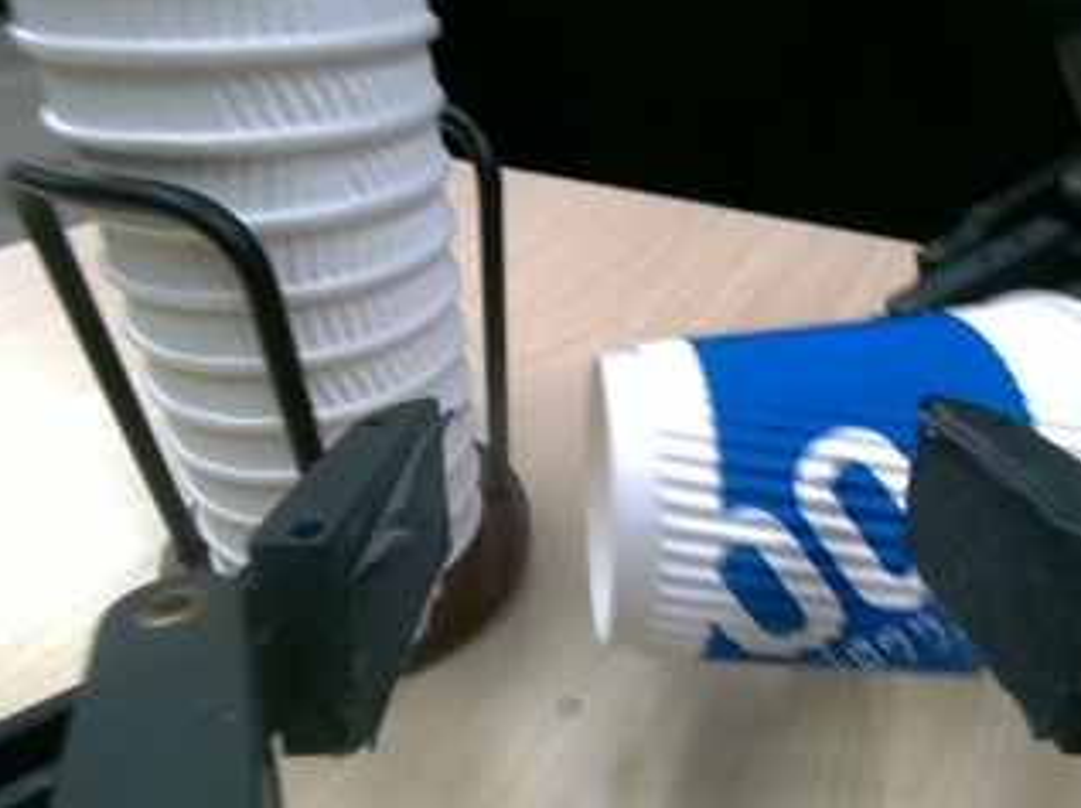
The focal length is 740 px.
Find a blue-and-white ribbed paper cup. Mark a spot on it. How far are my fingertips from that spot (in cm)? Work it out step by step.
Where the fingertips would meet: pixel (667, 448), depth: about 11.4 cm
Blue-and-white ribbed paper cup: pixel (751, 424), depth: about 11.9 cm
Forward = object depth - fingertip depth = 11.9 - 11.4 = 0.5 cm
Right of the fingertips: about 1.4 cm
Down from the fingertips: about -0.3 cm
Total distance = sqrt(forward^2 + right^2 + down^2) = sqrt(0.5^2 + 1.4^2 + (-0.3)^2) = 1.5 cm
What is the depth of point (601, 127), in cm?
116.1
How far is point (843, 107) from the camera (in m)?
1.00
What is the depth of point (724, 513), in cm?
11.6
